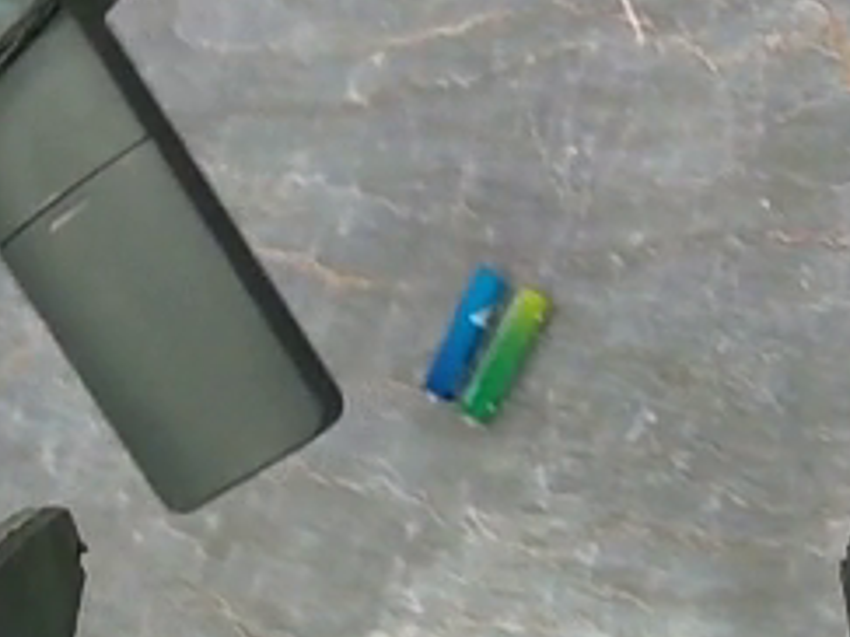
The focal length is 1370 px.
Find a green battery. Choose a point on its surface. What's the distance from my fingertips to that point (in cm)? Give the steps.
Where the fingertips would meet: pixel (455, 544), depth ≈ 14.9 cm
Green battery: pixel (508, 348), depth ≈ 41.0 cm
Ahead = object depth − fingertip depth = 41.0 − 14.9 = 26.1 cm
Right of the fingertips ≈ 1.2 cm
Down from the fingertips ≈ -2.7 cm
Distance = √(ahead² + right² + down²) = √(26.1² + 1.2² + (-2.7)²) = 26.3 cm
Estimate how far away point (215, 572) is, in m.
0.446
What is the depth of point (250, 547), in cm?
44.2
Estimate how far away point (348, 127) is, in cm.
48.4
